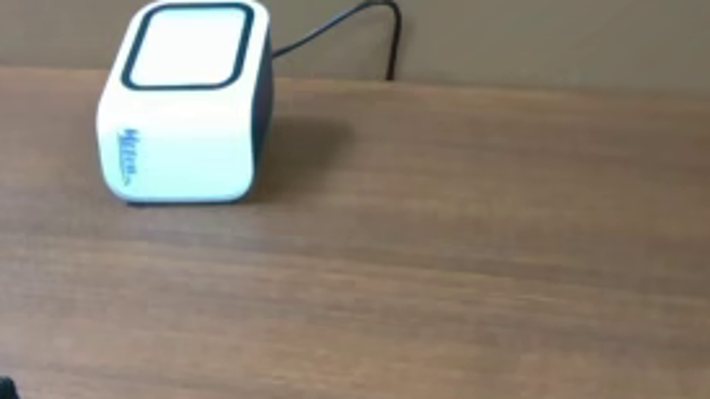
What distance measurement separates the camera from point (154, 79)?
501mm

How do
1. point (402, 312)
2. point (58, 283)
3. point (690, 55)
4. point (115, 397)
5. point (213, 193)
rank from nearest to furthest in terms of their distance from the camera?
point (115, 397), point (402, 312), point (58, 283), point (213, 193), point (690, 55)

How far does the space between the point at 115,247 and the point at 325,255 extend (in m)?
0.116

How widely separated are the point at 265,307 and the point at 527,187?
0.175 metres

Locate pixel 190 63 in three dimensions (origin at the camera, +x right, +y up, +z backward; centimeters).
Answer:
(-9.7, 8.2, -50.7)

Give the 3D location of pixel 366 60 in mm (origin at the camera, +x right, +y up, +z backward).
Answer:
(10, 107, -642)

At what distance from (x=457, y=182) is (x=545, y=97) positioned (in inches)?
5.43

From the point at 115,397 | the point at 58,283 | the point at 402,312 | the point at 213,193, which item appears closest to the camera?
the point at 115,397

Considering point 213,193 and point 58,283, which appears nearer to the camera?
point 58,283

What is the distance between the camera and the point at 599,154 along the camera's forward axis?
0.526m

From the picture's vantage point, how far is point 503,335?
38.9 cm

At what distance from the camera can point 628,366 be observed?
1.195 ft

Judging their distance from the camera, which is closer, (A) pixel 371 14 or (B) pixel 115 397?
(B) pixel 115 397

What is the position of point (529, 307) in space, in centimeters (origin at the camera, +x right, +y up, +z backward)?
(8.5, -5.1, -40.3)

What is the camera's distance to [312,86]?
0.642m

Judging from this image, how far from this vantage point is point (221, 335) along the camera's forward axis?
15.93 inches

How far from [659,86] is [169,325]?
387mm

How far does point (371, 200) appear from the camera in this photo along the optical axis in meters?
0.498

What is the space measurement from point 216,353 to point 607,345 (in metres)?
0.176

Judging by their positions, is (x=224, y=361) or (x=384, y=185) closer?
(x=224, y=361)

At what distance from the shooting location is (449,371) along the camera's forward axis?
1.221 feet

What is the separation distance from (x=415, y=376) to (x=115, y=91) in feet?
0.824

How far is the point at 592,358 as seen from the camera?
37.1cm
